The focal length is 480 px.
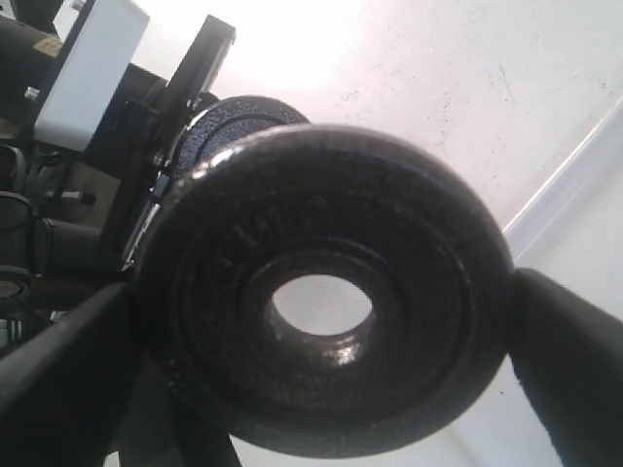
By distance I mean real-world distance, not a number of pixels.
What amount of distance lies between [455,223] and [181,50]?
701 mm

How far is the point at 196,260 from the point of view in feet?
0.314

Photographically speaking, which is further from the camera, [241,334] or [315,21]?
[315,21]

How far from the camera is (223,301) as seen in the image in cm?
9.9

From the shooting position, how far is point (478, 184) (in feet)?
1.209

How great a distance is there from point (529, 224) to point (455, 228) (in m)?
0.272

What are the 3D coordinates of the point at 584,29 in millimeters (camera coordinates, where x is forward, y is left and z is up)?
(361, -204, 138)

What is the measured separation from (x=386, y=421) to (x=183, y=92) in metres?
0.257

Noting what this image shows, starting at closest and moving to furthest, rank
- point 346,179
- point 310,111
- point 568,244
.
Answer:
point 346,179
point 568,244
point 310,111

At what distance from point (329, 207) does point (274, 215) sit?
0.43 inches

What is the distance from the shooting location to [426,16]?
456 mm

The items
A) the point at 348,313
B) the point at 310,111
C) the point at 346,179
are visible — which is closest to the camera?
the point at 346,179

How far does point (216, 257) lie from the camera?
96 mm

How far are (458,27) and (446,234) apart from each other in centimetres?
39.0

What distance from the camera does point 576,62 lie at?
0.356 meters

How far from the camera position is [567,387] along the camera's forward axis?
0.085m

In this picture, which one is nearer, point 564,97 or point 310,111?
point 564,97

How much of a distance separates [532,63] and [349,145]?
0.345m

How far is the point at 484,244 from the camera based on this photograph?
9.5 cm

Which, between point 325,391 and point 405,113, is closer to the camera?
point 325,391

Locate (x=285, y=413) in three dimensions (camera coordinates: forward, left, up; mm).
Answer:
(105, 5, -43)

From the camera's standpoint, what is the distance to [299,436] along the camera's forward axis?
105 millimetres

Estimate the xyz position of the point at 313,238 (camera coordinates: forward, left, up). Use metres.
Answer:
(0.096, -0.001, -0.005)
